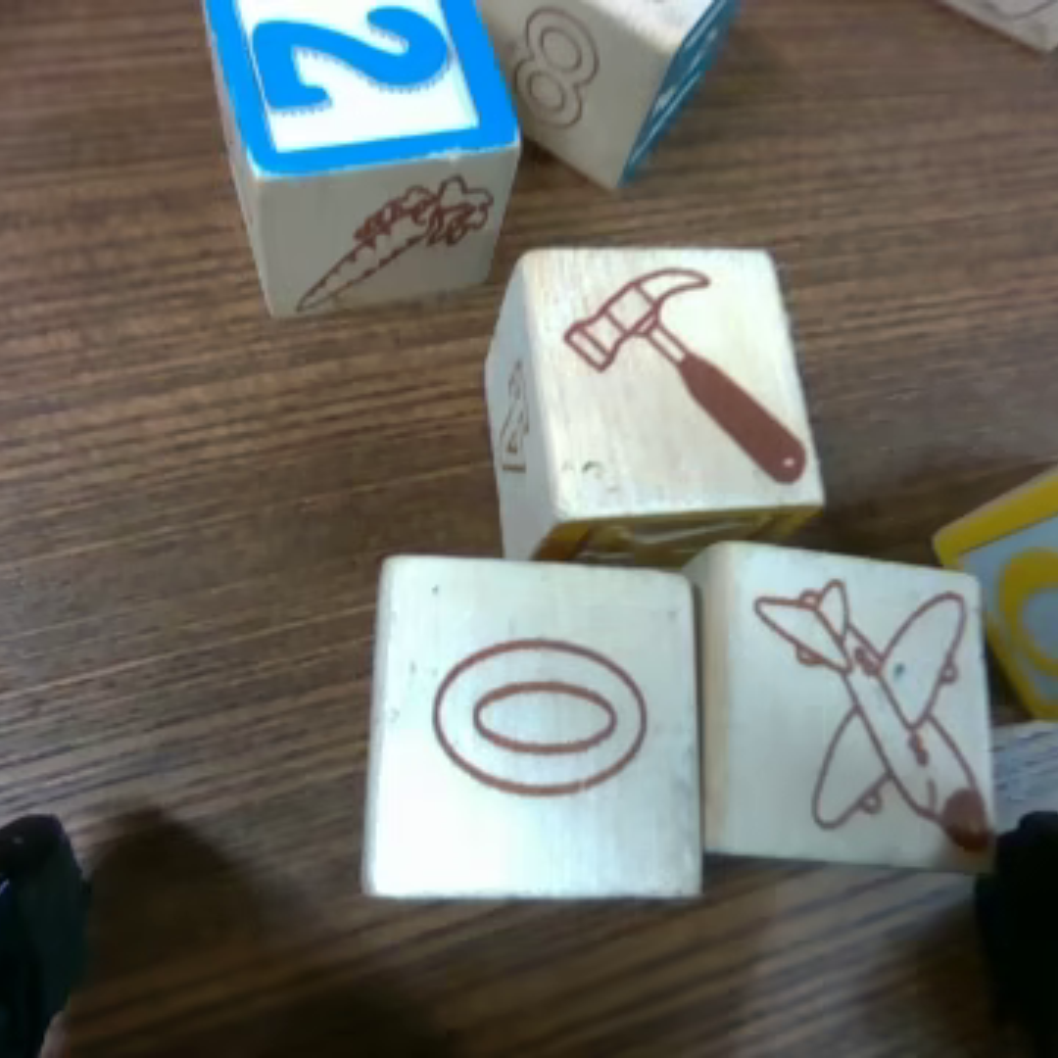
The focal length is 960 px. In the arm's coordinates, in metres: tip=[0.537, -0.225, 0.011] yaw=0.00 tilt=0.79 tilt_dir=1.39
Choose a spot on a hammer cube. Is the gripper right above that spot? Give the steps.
Hammer cube: at (650, 398)
Spot straight below the gripper: (532, 869)
Error right in the image ≈ 0.010 m
Error up in the image ≈ 0.048 m
Image right, in the arm's axes = (cos(yaw), sin(yaw)) = (cos(0.00), sin(0.00)) = (1.000, 0.000)
Image up, in the arm's axes = (-sin(yaw), cos(yaw)) = (0.000, 1.000)
Move = error right × image right + error up × image up = 0.010 × (1.000, 0.000) + 0.048 × (0.000, 1.000) = (0.010, 0.048) m
New position = tip + move = (0.537, -0.225) + (0.010, 0.048) = (0.547, -0.177) m
Length of the move = √(0.010² + 0.048²) = 0.049 m
Lined up (within 0.02 m)? 0.049 ≥ 0.02, so no
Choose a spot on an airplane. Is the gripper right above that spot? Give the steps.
Airplane: at (862, 712)
Spot straight below the gripper: (532, 869)
Error right in the image ≈ 0.032 m
Error up in the image ≈ 0.015 m
Image right, in the arm's axes = (cos(yaw), sin(yaw)) = (cos(0.00), sin(0.00)) = (1.000, 0.000)
Image up, in the arm's axes = (-sin(yaw), cos(yaw)) = (0.000, 1.000)
Move = error right × image right + error up × image up = 0.032 × (1.000, 0.000) + 0.015 × (0.000, 1.000) = (0.032, 0.015) m
New position = tip + move = (0.537, -0.225) + (0.032, 0.015) = (0.569, -0.210) m
Length of the move = √(0.032² + 0.015²) = 0.035 m
Lined up (within 0.02 m)? 0.035 ≥ 0.02, so no
